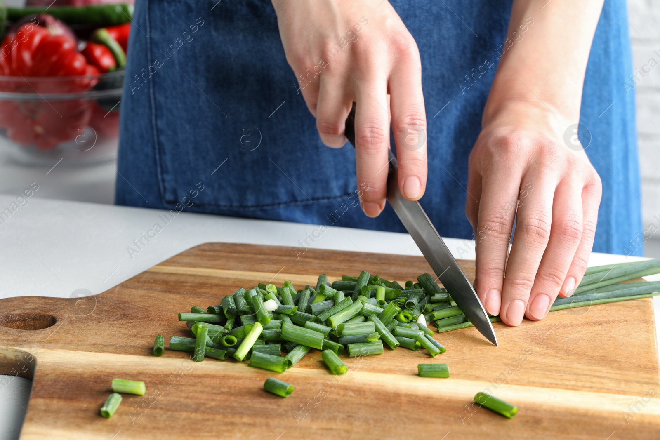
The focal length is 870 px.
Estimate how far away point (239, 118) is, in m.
0.815
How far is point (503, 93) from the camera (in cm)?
70.7
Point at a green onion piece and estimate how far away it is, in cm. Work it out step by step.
Position in the image: (302, 336)
Opposite edges: (282, 329), (323, 342)
Span in pixels = sqrt((323 - 282)^2 + (342 - 329)^2) = 43 px
Actual span ≈ 2.9 cm
Depth = focal length * actual span / span in pixels = 870 * 2.9 / 43 = 58.7 cm
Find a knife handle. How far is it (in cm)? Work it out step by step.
Position in the image: (352, 138)
Opposite edges: (346, 119), (397, 167)
Span in pixels = sqrt((397 - 346)^2 + (167 - 119)^2) = 70 px
Actual span ≈ 5.5 cm
Depth = focal length * actual span / span in pixels = 870 * 5.5 / 70 = 68.4 cm
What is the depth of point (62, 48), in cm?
90.2
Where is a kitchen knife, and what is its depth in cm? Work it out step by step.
Position in the image: (431, 245)
Opposite edges: (350, 115), (496, 344)
Span in pixels = sqrt((496 - 350)^2 + (344 - 115)^2) = 272 px
Actual span ≈ 19.9 cm
Depth = focal length * actual span / span in pixels = 870 * 19.9 / 272 = 63.7 cm
